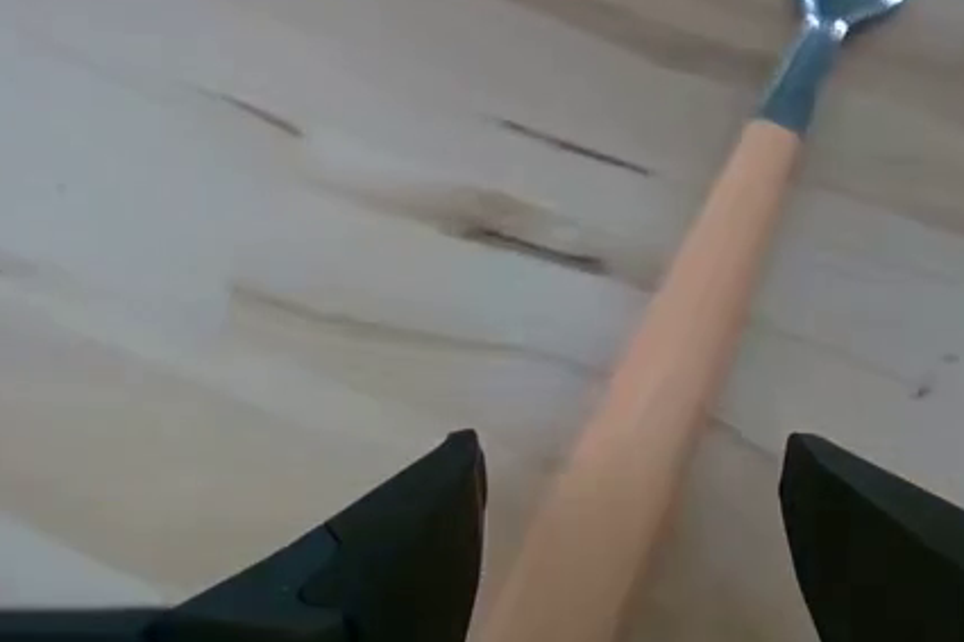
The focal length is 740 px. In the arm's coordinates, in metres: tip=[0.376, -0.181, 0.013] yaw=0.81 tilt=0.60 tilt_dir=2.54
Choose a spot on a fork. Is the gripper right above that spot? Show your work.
Fork: at (674, 361)
Where the gripper would land: (644, 477)
Gap right in the picture ≈ 0.005 m
Gap up in the picture ≈ 0.020 m
Picture right, in the arm's axes = (cos(yaw), sin(yaw)) = (cos(0.81), sin(0.81)) = (0.689, 0.724)
Picture up, in the arm's axes = (-sin(yaw), cos(yaw)) = (-0.724, 0.689)
Move = gap right * picture right + gap up * picture up = 0.005 * (0.689, 0.724) + 0.020 * (-0.724, 0.689) = (-0.011, 0.017) m
Target = tip + move = (0.376, -0.181) + (-0.011, 0.017) = (0.365, -0.164) m
Distance to move = sqrt((-0.011)^2 + 0.017^2) = 0.02025 m
Lined up (within 0.02 m)? 0.02025 >= 0.02, so no
